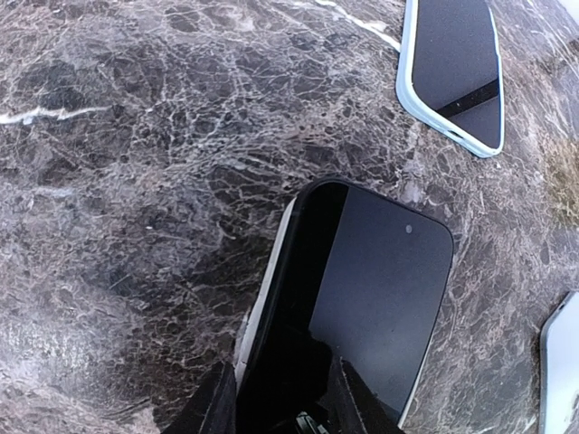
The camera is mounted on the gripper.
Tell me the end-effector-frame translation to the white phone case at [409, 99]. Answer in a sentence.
I'd say 6.0 cm to the right, 8.1 cm up and 8.1 cm forward.
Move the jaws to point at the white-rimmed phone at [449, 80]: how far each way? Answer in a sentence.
It needs 8.9 cm to the right and 9.4 cm up.
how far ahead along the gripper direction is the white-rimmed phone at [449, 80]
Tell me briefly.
About 9.4 cm, forward only.
